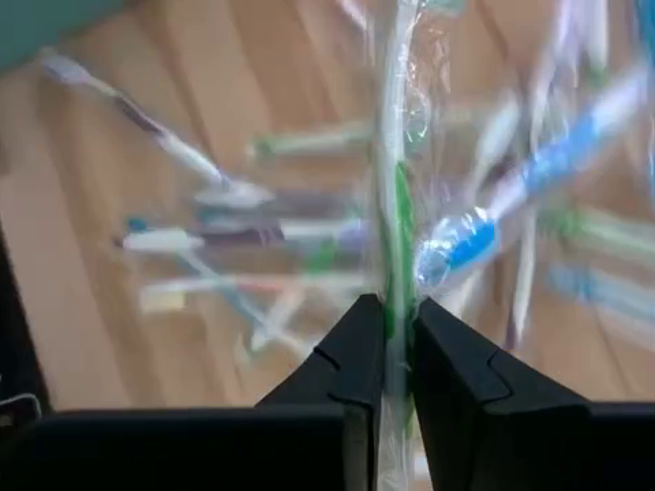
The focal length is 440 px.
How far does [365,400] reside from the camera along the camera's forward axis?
6.0 cm

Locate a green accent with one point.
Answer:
(403, 214)

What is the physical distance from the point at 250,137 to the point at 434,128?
11.7 centimetres

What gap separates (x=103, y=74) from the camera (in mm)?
324

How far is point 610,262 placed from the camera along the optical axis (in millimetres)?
217

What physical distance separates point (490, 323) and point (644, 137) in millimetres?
124

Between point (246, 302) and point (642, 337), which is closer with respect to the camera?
point (642, 337)

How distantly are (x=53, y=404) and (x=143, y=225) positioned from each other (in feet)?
0.488

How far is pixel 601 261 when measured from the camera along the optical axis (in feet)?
0.717

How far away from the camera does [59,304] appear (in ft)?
1.095

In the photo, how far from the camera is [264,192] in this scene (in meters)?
0.276

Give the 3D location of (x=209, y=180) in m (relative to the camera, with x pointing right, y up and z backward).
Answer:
(-0.076, 0.042, -0.294)

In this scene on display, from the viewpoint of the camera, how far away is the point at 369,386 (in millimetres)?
64

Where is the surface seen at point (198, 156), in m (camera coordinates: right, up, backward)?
(-0.083, 0.058, -0.295)

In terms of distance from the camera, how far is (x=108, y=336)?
0.320 metres

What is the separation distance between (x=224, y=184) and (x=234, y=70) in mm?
75

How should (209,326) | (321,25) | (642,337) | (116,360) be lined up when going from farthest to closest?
(116,360)
(209,326)
(321,25)
(642,337)

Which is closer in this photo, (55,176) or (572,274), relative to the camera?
(572,274)
